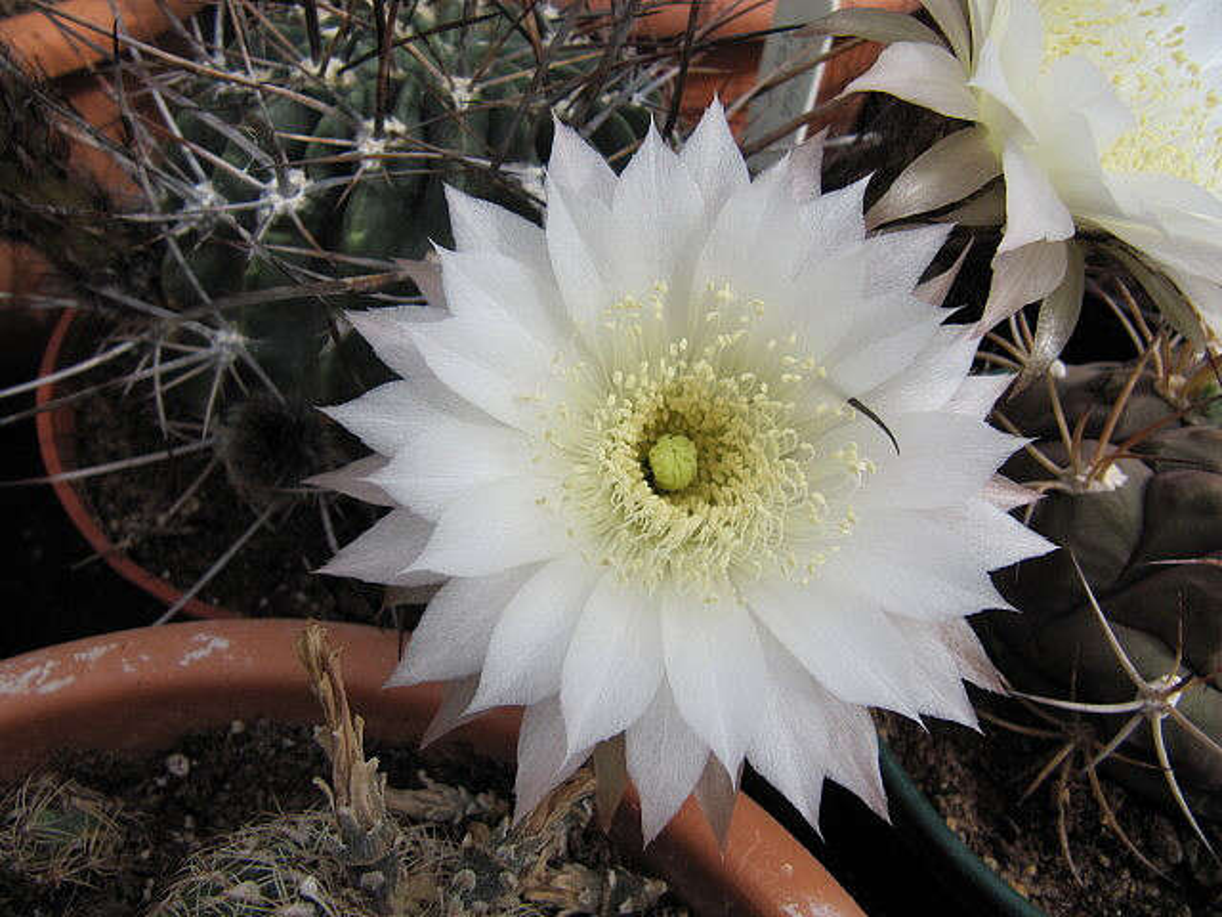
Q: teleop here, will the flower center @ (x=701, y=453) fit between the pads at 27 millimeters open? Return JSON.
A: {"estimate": false}
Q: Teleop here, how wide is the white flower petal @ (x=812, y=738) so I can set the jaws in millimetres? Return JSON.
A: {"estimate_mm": 15}
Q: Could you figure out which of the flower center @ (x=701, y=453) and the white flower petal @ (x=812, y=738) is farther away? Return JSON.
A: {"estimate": "flower center"}
